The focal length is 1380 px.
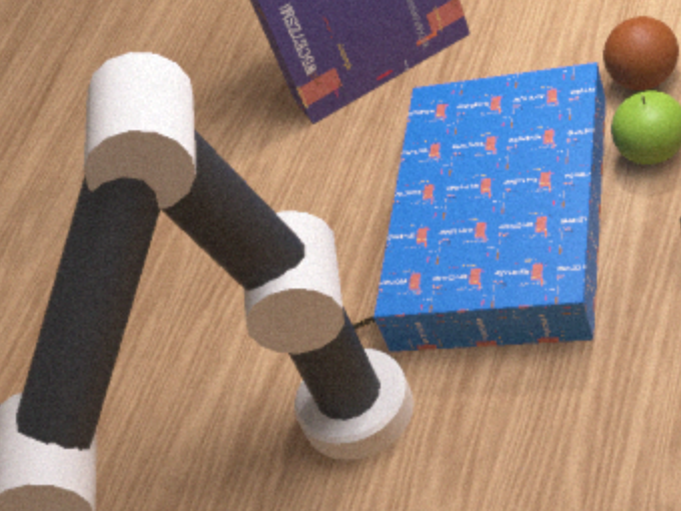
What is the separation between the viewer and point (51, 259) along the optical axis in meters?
1.544

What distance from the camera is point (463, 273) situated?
4.165 feet

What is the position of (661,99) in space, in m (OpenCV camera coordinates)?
(0.299, -0.145, 1.329)

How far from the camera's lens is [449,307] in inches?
49.14

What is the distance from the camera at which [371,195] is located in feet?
4.766

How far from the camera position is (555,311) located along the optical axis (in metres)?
1.223

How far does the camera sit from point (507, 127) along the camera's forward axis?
4.516 feet

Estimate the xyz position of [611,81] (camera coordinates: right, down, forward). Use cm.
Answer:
(27.7, -17.8, 145.4)

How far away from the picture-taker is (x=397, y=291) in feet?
4.197

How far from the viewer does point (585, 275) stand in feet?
4.042

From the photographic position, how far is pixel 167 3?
5.917ft
